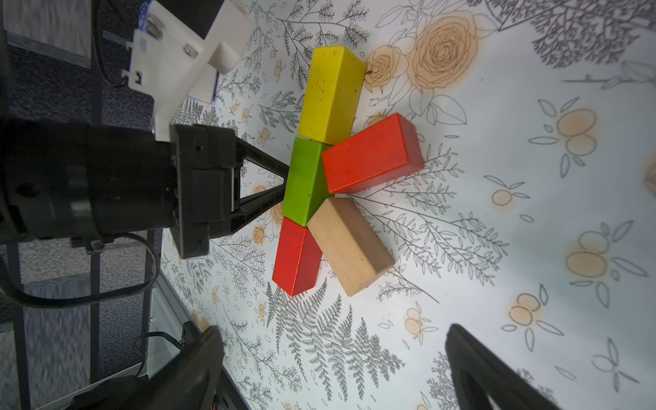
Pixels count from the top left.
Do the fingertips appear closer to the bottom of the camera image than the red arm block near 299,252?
yes
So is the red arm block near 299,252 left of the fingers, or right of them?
left
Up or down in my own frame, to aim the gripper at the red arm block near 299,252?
down
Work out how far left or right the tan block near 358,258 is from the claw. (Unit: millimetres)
17 right
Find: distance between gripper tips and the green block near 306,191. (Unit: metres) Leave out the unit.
0.103
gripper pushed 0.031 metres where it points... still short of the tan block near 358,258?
yes
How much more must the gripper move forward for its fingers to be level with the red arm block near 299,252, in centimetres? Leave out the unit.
8.6
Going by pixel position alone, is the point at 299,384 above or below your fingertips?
below
